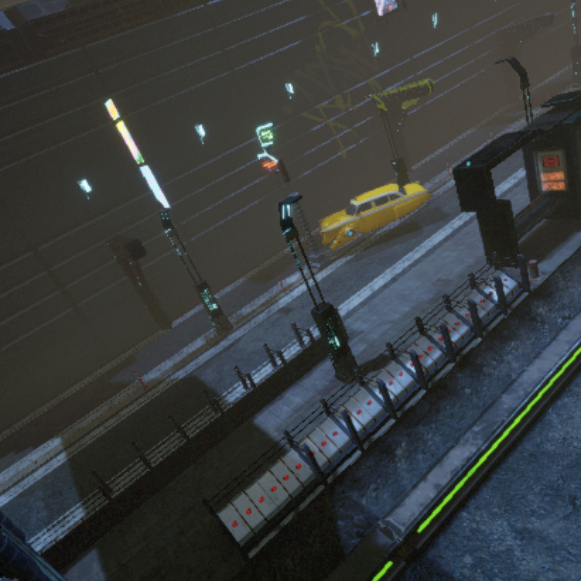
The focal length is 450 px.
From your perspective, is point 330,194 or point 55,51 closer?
point 55,51

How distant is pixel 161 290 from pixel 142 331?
2.23 metres

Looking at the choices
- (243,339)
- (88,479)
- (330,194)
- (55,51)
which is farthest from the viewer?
(330,194)

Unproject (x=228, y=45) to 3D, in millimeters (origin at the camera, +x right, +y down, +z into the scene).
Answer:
(-2970, -11621, 22656)

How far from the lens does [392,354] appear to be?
11838 mm

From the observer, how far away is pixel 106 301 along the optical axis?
2091 centimetres

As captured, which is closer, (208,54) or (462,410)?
(462,410)

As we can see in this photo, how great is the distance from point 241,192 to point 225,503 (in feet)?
54.4

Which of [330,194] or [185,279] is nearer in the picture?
[185,279]

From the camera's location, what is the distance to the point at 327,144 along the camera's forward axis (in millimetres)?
26293

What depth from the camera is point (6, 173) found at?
60.0ft

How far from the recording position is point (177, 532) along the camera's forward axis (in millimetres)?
10615

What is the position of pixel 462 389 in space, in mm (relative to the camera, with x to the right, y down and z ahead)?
(4593, 2664, 11806)

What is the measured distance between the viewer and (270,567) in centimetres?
924

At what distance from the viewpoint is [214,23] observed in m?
22.1

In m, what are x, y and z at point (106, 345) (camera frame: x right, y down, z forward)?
(-8.67, 2.67, 21.37)

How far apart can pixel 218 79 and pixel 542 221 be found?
15.8m

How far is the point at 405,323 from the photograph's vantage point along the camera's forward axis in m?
14.7

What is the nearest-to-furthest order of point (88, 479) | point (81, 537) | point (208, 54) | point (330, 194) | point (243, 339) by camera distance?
point (81, 537)
point (88, 479)
point (243, 339)
point (208, 54)
point (330, 194)

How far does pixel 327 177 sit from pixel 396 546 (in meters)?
21.6

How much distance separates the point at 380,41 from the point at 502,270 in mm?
19637

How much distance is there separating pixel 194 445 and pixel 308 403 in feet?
11.3

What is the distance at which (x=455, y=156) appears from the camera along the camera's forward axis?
28394mm
